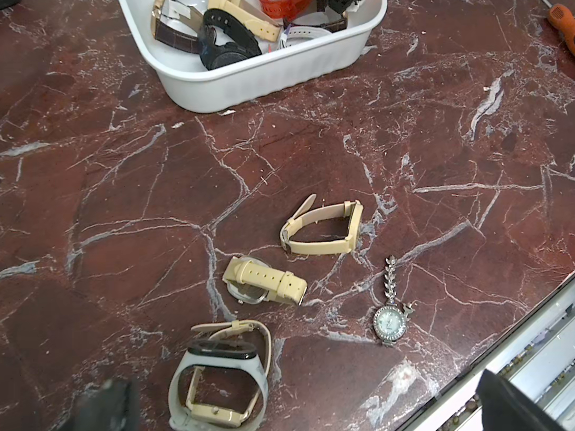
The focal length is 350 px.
In a photo editor, should I drag the beige-strapped watch near (225, 0) right or left to bring it horizontally closer to the cream-strapped watch near (348, 209)?
Answer:
right
From the camera, which is not to the right of the other, the cream-strapped watch near (348, 209) or the beige-strapped watch near (225, 0)?
Answer:
the beige-strapped watch
Measuring in pixels up from the bottom edge of the photo, is the beige-strapped watch near (225, 0) at a lesser height than the cream-strapped watch near (348, 209)?
Answer:
no
